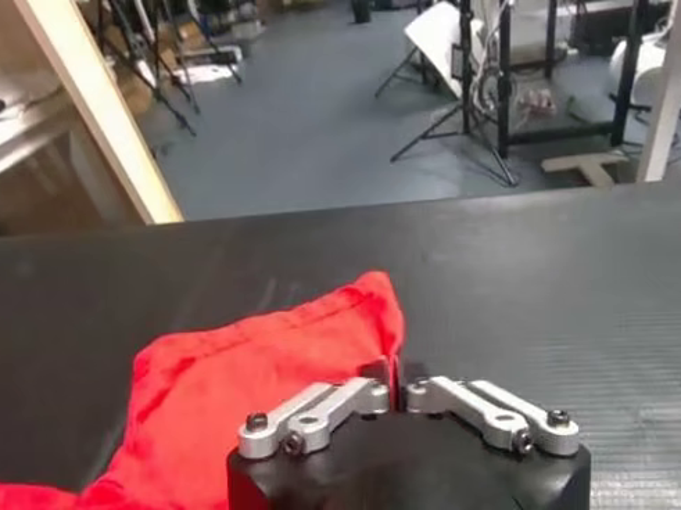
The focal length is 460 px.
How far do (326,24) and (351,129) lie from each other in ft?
10.533

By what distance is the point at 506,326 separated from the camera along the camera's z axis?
0.742 ft

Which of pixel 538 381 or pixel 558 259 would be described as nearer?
pixel 538 381

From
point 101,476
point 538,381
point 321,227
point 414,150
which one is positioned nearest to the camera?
point 538,381

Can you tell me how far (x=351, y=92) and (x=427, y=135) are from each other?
3.876 ft

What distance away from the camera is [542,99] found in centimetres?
229.3

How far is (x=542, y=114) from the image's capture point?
7.348 ft

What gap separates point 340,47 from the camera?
13.887 ft

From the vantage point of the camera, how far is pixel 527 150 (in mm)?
1991

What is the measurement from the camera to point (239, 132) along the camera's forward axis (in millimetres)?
2946

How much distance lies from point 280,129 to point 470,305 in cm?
276.3

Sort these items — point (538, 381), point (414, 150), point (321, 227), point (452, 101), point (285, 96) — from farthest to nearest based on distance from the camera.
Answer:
point (285, 96) → point (452, 101) → point (414, 150) → point (321, 227) → point (538, 381)

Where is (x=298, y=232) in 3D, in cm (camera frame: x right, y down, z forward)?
(-2.9, -1.6, 33.4)

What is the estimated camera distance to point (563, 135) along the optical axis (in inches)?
77.77

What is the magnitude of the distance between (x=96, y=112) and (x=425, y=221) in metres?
0.746

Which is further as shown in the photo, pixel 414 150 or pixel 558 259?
pixel 414 150

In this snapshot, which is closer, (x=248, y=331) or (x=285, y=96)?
(x=248, y=331)

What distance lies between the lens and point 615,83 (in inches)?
87.92

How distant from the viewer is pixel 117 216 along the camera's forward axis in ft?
3.561

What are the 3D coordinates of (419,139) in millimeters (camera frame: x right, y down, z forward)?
(376, -545, 2143)

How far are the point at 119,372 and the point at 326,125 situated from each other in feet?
8.677

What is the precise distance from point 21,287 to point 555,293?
1.209 ft

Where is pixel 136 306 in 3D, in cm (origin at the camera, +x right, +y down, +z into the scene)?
(-13.1, 3.4, 30.3)
